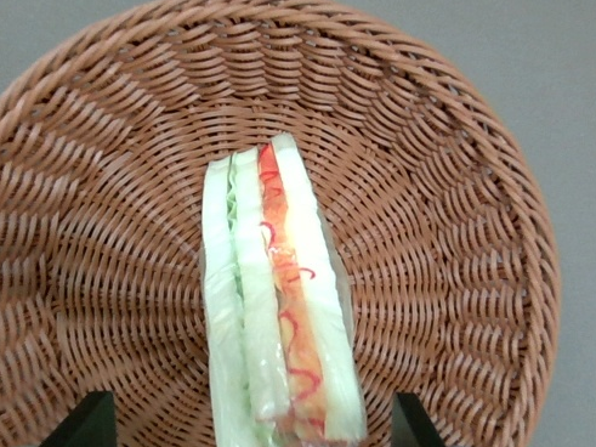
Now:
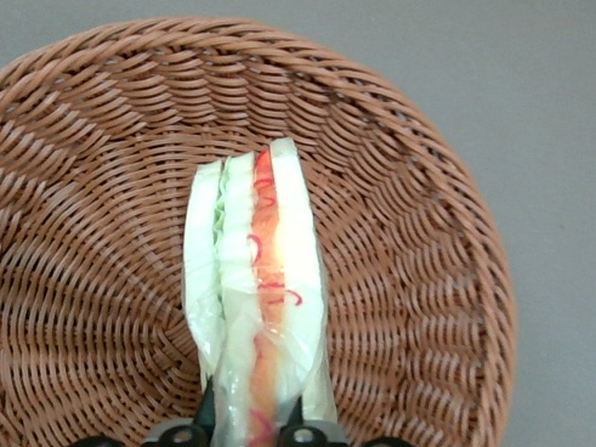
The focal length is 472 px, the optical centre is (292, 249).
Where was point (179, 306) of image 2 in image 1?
hidden
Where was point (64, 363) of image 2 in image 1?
[118, 327]
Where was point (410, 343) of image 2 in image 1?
[451, 315]
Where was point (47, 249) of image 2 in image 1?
[103, 216]
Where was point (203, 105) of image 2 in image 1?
[256, 78]
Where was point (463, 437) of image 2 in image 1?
[503, 406]
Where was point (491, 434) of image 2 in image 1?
[532, 403]
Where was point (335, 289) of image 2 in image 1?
[380, 261]
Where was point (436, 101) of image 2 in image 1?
[481, 79]
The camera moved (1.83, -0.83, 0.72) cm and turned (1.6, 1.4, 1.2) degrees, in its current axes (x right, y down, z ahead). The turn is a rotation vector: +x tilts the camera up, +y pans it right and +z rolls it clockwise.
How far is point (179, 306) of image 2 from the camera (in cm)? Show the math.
Same point in image 1: hidden, so can't triangulate
Depth ≈ 25.0 cm
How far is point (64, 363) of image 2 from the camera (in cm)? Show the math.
Same point in image 1: (118, 327)
Lens distortion: small
Without the rotation = (118, 327) rotated by (-1.6, -1.4, -1.2) degrees = (106, 345)
Parallax in x = 106 - 64 = 42 px
Pixels from centre = 106 - 292 = -186 px
Depth = (focal length · move right - pixels from centre · move ahead) / parallax = (472 · 1.83 - (-186) · 0.72) / 42 = (863.76 - (-133.92)) / 42 = 997.68 / 42 = 23.8 cm
